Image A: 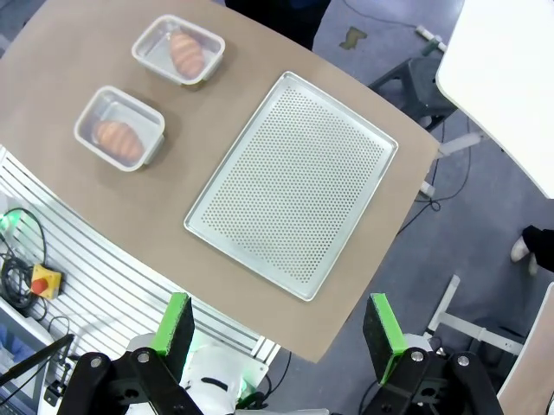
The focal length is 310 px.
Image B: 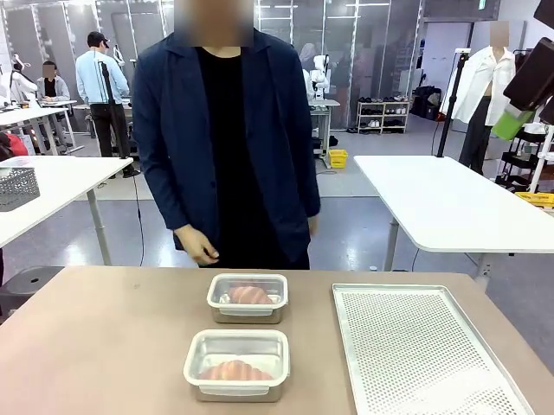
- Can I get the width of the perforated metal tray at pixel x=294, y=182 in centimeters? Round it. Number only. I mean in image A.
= 31
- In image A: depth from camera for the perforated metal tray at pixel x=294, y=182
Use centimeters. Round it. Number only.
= 65
